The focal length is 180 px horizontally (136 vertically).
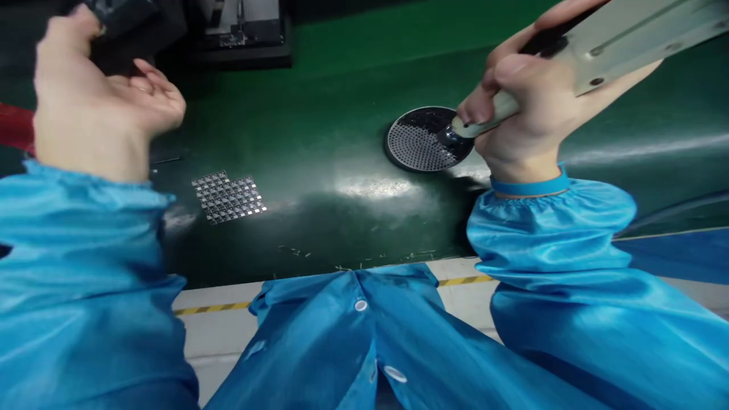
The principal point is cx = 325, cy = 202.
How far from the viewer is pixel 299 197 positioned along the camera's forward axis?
0.275 metres

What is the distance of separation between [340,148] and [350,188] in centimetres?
8.0

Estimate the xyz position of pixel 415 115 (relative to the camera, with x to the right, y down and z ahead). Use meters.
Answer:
(0.126, -0.161, 0.249)

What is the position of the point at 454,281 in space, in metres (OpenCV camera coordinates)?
(0.738, 0.599, 1.020)

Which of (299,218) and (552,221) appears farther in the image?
(299,218)

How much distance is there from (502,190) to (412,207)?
9.9 centimetres

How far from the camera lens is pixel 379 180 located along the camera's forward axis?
0.267 meters

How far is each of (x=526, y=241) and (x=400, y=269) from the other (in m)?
0.267

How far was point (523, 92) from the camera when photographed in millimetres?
108

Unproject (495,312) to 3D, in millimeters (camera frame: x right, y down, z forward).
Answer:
(234, 200, 245)

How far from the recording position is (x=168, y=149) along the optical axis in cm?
28.5

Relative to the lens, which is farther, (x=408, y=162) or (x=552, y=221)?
(x=408, y=162)

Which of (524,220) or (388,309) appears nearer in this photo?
(524,220)

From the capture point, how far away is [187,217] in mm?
285

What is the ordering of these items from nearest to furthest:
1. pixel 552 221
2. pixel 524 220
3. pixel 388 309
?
pixel 552 221 < pixel 524 220 < pixel 388 309

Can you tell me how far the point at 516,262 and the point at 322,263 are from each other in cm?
23.1

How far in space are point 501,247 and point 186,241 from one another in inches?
17.08

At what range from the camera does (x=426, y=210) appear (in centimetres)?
26.3

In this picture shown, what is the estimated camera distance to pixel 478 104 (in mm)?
145

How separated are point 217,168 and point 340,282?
0.337m

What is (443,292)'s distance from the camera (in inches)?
40.33

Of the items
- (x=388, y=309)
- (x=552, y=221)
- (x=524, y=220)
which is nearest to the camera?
(x=552, y=221)

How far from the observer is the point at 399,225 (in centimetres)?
26.6
